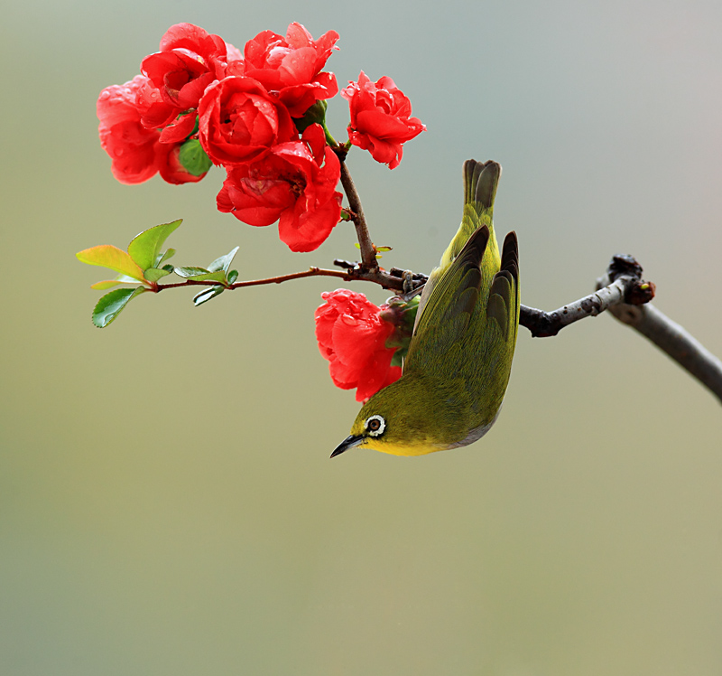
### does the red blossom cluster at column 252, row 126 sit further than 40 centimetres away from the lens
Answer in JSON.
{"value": false}

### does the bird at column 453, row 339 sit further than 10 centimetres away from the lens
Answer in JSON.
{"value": true}

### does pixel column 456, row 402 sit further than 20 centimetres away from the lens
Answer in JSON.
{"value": true}

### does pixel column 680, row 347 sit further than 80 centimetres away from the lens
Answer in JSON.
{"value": false}

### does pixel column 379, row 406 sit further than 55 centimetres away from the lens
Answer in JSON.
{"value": false}

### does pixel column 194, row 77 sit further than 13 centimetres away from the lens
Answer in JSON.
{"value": true}

